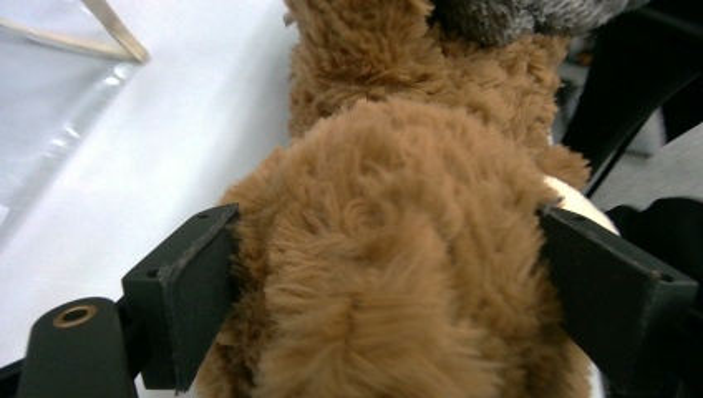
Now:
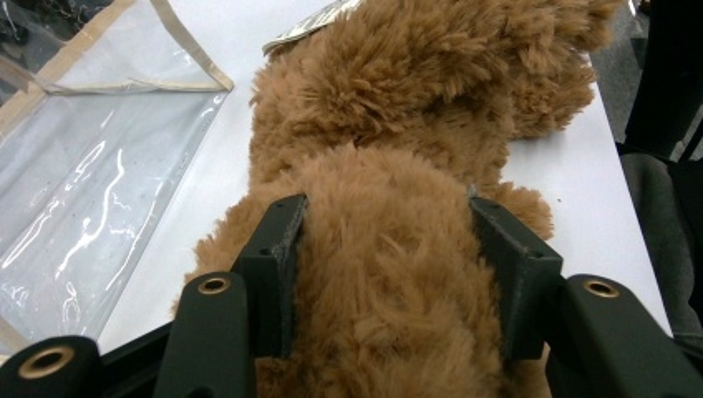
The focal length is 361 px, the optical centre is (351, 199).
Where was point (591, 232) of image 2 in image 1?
hidden
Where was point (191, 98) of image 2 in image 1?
[83, 62]
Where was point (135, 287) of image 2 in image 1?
out of view
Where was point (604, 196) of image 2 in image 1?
hidden
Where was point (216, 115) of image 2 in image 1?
[120, 92]
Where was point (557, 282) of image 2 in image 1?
on the gripper
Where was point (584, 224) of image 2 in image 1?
hidden
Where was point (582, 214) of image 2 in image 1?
hidden
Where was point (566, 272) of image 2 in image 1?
hidden
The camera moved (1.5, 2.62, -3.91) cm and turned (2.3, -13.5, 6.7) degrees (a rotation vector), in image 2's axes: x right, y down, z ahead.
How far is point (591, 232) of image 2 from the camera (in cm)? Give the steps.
In image 1: hidden, so can't triangulate
Depth ≈ 20.2 cm
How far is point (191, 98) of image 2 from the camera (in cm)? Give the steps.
In image 1: (83, 62)
Lens distortion: small
Corrected for the turn = (83, 62) rotated by (-2.3, 13.5, -6.7) degrees = (188, 118)
Disparity in y = 118 - 98 = 20 px
Pixels from centre = 118 - 199 = -81 px
Depth = (focal length · move down - pixels from centre · move ahead) / disparity = (361 · 2.62 - (-81) · (-3.91)) / 20 = (945.82 - 316.71) / 20 = 629.11 / 20 = 31.5 cm
